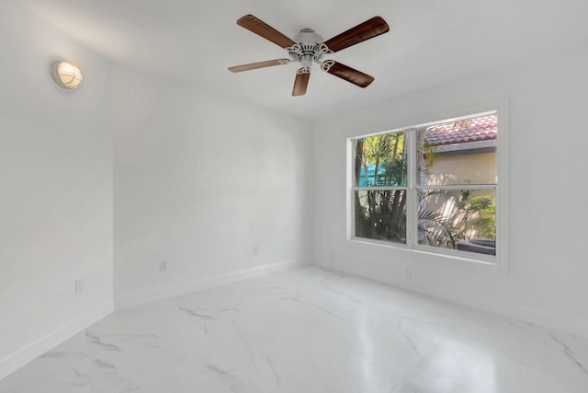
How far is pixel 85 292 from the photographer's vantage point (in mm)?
2408

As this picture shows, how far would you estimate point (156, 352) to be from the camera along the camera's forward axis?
80.0 inches

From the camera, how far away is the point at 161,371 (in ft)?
5.97

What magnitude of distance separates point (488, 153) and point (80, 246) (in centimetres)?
406

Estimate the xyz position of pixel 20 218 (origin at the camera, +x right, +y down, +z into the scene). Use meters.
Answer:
(-1.88, 0.15, 1.88)

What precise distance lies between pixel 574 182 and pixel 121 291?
431cm

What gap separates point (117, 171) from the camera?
108 inches

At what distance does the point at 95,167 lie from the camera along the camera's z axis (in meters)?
2.50

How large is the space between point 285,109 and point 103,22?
244cm

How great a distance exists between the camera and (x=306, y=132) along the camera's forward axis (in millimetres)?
4555

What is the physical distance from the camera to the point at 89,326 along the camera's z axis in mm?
2402

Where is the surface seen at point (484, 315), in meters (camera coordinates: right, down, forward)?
(1.88, 1.17, 2.70)

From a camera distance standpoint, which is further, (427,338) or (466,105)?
(466,105)

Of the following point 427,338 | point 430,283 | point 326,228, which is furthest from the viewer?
point 326,228

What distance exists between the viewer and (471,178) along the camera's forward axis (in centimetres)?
303

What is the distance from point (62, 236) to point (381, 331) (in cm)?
276

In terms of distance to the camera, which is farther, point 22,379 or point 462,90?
point 462,90

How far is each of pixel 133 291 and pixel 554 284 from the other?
402cm

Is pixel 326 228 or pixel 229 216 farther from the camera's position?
pixel 326 228

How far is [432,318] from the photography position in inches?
103

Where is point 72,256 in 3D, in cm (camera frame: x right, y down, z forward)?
(-185, 50, 229)

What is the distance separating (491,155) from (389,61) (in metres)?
1.51

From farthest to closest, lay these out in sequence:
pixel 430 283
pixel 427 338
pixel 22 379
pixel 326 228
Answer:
pixel 326 228 → pixel 430 283 → pixel 427 338 → pixel 22 379
